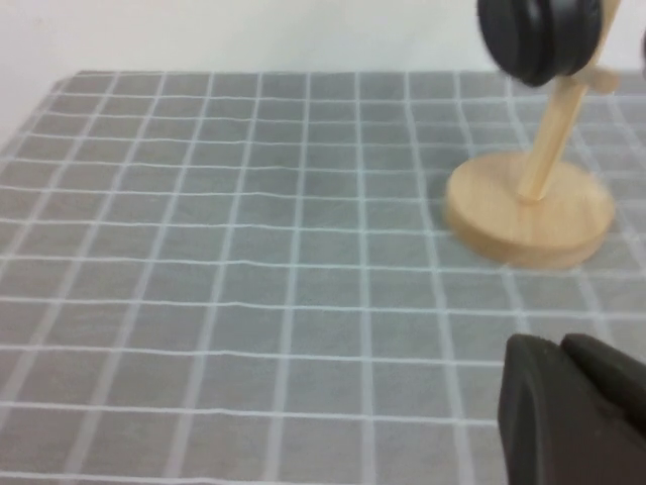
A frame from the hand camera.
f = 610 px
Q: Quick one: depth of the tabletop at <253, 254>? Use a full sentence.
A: The camera sees the tabletop at <253, 254> at a depth of 0.442 m.
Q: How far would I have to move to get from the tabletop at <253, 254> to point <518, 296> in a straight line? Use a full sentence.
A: The tabletop at <253, 254> and point <518, 296> sit about 0.184 m from each other.
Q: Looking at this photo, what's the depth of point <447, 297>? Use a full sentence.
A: From where the picture was taken, point <447, 297> is about 0.405 m away.
